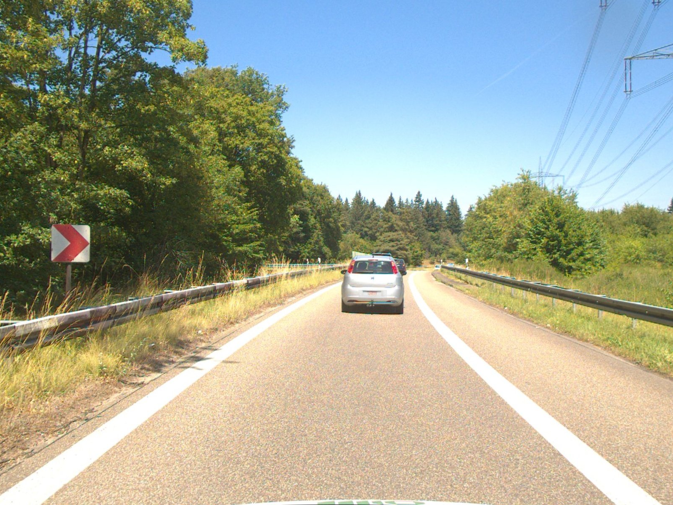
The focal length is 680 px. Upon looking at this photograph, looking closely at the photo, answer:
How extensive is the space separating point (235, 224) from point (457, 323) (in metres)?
22.3

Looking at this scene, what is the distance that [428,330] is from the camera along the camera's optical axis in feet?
46.0

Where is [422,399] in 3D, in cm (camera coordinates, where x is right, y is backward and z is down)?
(94, -744, 153)

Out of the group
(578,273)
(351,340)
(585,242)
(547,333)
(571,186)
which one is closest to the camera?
(351,340)

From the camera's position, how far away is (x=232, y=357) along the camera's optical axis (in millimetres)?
9809

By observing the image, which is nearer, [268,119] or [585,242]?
[268,119]

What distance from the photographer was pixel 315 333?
43.3 ft

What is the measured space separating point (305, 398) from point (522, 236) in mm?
57123

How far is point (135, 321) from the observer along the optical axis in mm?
9961

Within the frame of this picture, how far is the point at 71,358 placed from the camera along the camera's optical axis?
25.6 ft

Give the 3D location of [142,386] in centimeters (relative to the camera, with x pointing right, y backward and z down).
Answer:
(-213, -749, 140)

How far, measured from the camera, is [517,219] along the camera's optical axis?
60775 mm

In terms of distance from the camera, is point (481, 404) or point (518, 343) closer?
point (481, 404)

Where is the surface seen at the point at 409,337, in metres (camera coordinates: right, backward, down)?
(1.37, -12.91, 1.54)

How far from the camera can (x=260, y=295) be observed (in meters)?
19.5

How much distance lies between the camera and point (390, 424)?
617 cm

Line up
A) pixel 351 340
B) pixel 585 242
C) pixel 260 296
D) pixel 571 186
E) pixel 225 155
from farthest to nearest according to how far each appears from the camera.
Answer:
pixel 571 186 > pixel 585 242 > pixel 225 155 > pixel 260 296 > pixel 351 340

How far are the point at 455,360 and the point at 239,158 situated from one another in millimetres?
33474

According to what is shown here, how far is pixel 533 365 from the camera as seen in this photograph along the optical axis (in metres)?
9.88

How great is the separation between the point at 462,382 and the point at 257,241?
34.4 m

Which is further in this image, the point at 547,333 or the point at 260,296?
the point at 260,296

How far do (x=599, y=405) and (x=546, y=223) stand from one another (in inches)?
1954

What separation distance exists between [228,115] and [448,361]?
3322cm
